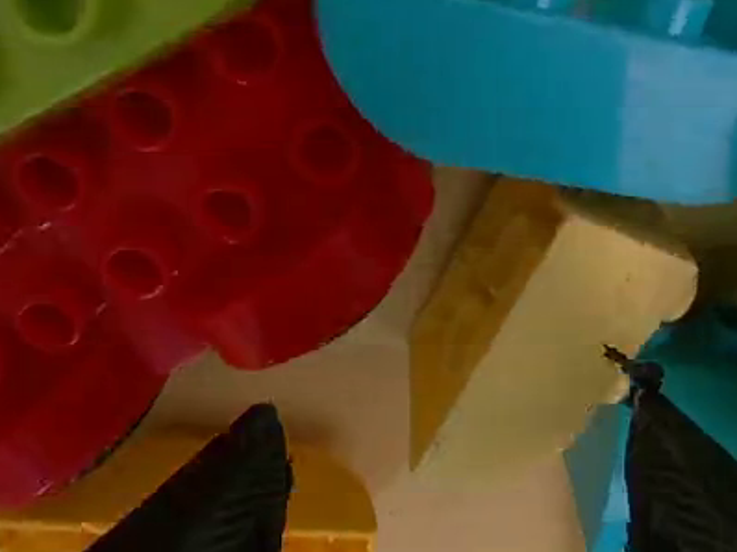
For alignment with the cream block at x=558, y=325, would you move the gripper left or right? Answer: right
